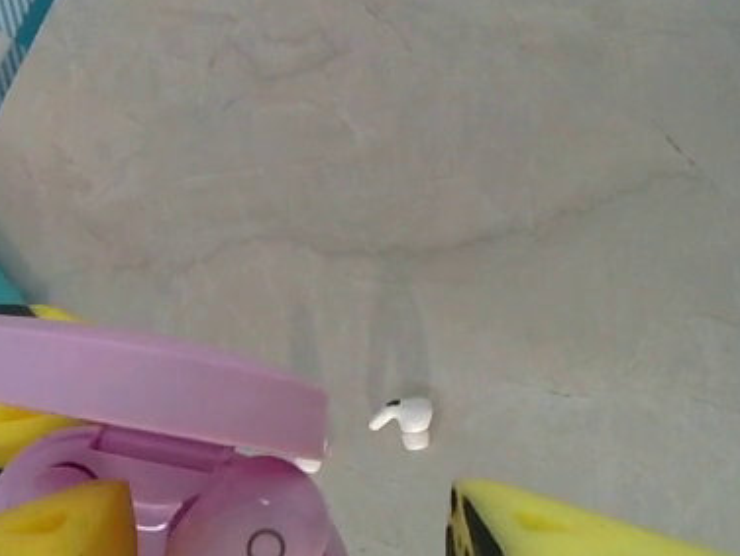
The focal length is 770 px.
If the white earbud at (x=403, y=421) and the pink earbud at (x=250, y=551) traded places in a tray, with the white earbud at (x=403, y=421) moving to where the pink earbud at (x=250, y=551) is, which way in the image would the white earbud at (x=403, y=421) move, left or right?
Options: left | right
=> left
In a left-right mirrored copy of this photo, which side shows the pink earbud at (x=250, y=551), left or right?
Options: right | left
=> right
If you moved straight from the lens to each object at the same pace, which trip, to the white earbud at (x=403, y=421) or the pink earbud at (x=250, y=551), would be slower?
Options: the white earbud | the pink earbud
=> the white earbud
